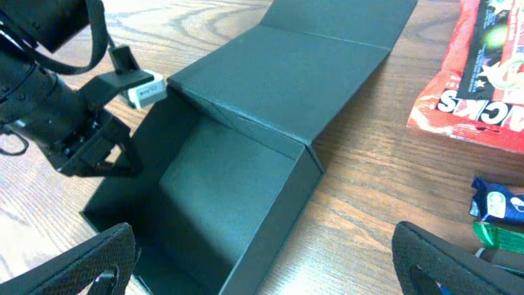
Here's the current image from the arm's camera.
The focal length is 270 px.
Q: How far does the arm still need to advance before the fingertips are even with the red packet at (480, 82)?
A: 164 mm
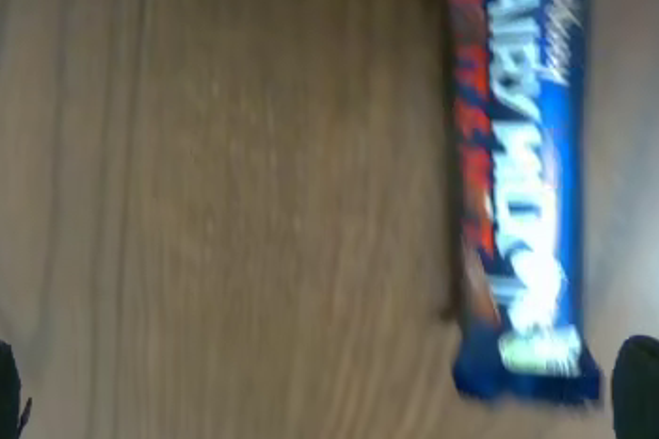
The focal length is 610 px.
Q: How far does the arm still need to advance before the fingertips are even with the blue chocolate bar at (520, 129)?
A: 57 mm
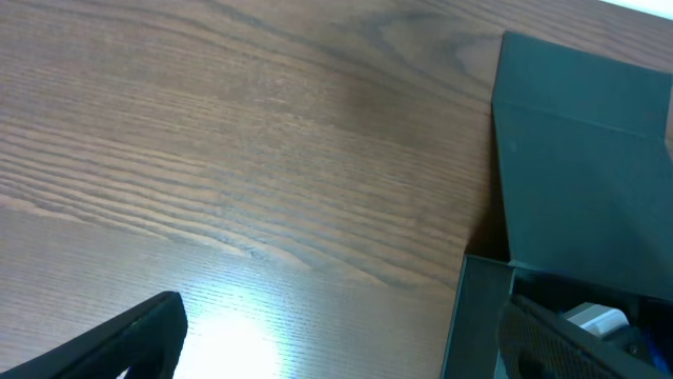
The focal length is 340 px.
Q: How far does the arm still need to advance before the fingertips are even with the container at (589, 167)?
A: 238 mm
